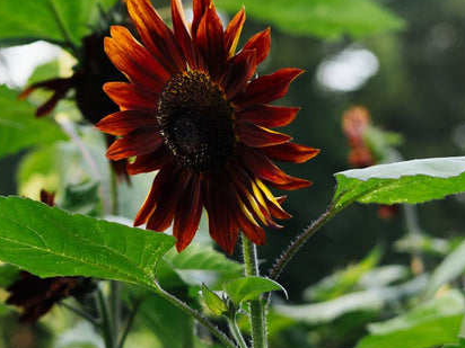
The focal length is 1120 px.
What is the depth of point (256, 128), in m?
0.548
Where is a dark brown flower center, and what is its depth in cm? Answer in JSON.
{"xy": [196, 122], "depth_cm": 56.3}
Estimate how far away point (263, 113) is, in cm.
54.5
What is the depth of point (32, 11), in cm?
70.1
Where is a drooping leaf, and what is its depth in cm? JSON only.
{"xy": [46, 239], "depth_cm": 51.9}
